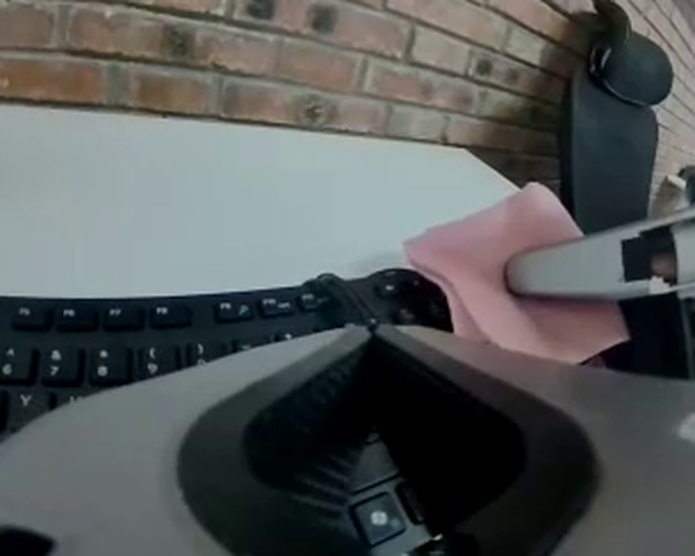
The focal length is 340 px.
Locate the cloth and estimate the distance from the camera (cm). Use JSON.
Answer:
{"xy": [493, 265], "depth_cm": 19.2}

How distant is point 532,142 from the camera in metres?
0.624

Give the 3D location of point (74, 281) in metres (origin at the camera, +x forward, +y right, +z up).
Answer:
(0.175, -0.156, -0.012)

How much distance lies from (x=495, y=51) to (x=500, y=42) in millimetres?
17

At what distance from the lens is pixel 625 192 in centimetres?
54.7

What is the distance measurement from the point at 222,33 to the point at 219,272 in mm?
285

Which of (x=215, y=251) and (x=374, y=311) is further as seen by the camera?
(x=215, y=251)

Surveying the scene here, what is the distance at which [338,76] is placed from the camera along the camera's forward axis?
39.1 cm

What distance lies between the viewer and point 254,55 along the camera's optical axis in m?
0.336

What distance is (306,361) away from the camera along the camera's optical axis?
3.76 inches

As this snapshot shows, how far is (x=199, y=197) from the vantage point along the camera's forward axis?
0.870ft

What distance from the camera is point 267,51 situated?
0.337 metres

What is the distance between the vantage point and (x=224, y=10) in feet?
0.943

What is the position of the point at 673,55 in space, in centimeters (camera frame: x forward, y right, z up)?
(64.6, 101.8, 59.3)

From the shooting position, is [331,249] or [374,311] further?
[331,249]

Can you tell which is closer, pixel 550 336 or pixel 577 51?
pixel 550 336

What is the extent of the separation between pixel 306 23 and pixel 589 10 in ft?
1.909

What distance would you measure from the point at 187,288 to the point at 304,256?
84mm
